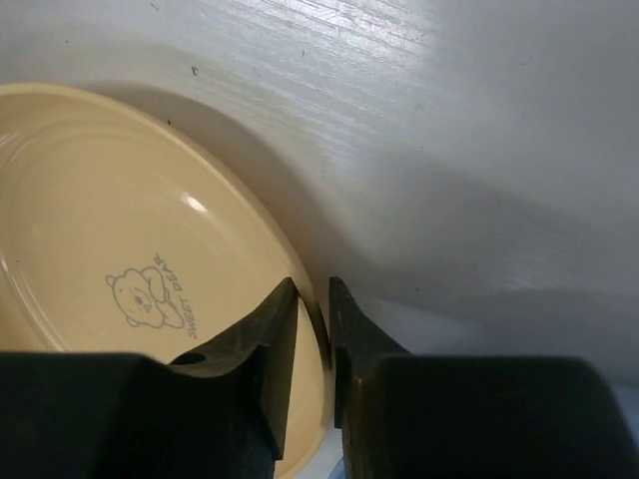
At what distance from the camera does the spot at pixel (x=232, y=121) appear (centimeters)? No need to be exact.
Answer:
Estimated at 14 cm.
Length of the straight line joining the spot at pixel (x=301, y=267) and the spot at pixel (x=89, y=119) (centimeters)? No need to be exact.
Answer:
Straight line: 10 cm.
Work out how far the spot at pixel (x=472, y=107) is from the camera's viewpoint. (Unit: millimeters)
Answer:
It's roughly 114 mm from the lens.
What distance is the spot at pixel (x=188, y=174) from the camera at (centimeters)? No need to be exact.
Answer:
Approximately 14 cm.
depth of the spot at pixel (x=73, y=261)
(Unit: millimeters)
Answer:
Somewhere near 183 mm.
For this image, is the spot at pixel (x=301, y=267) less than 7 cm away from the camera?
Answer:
No.
